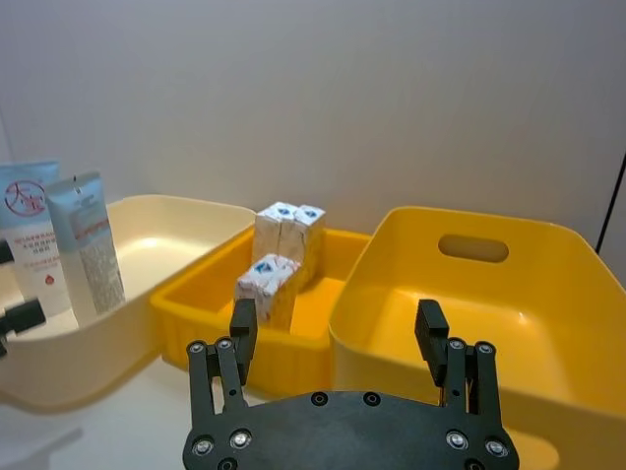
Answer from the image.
Question: I'd like the distance from the camera to the spot at (174, 165). I need it in m. A rough figure will do.
Answer: Its depth is about 0.61 m.

Question: Checking: how far is the spot at (501, 271) from my camera right now? I need it in m. A rough figure will do.
Answer: Around 0.46 m.

Question: Looking at this photo, what's the depth of the spot at (215, 249)? I need it in m. A rough figure will do.
Answer: The camera is 0.45 m from the spot at (215, 249).

Question: Is it more than 0.68 m from the camera to the spot at (153, 453)? Yes or no?
Answer: No

Question: Could you estimate how far the spot at (166, 87) is from the camera? I need it in m. A rough figure will do.
Answer: It's about 0.56 m away.

Question: distance camera the spot at (480, 185)
I need it in m. A rough figure will do.
Answer: Somewhere near 0.45 m.

Question: Work out how far the spot at (135, 152) is from the camera's viewpoint. I need it in m. A rough figure will do.
Answer: That's 0.63 m.

